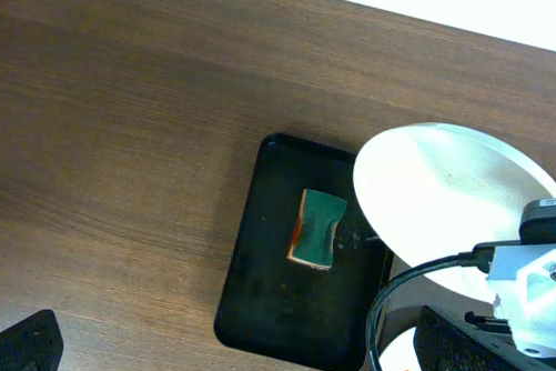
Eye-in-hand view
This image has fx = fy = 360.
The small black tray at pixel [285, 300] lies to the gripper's right.
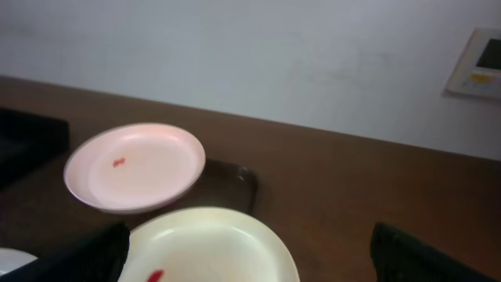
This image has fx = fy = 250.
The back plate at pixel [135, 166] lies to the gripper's left.
